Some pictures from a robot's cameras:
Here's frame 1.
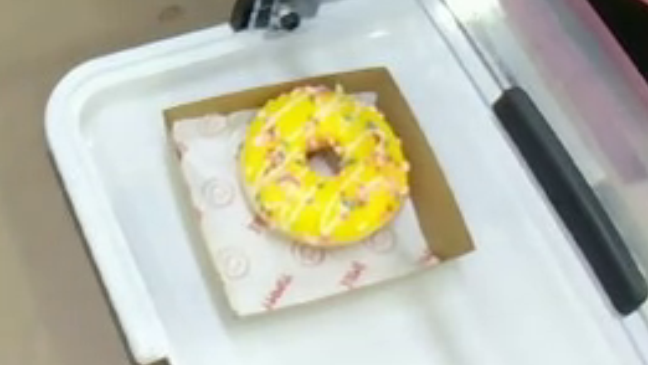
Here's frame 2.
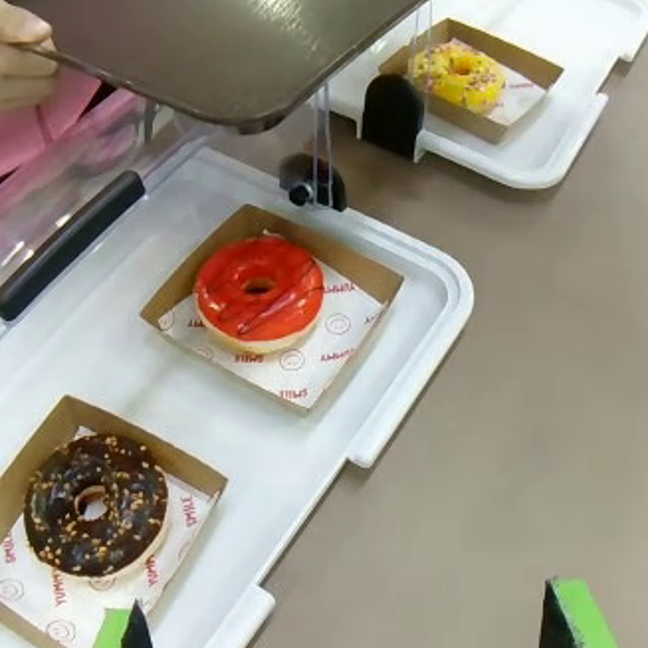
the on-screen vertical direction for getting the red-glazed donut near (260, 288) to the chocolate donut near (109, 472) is down
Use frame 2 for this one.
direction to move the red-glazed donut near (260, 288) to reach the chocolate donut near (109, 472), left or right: left
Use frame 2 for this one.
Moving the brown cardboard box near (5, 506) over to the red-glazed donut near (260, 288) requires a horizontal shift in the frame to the right.
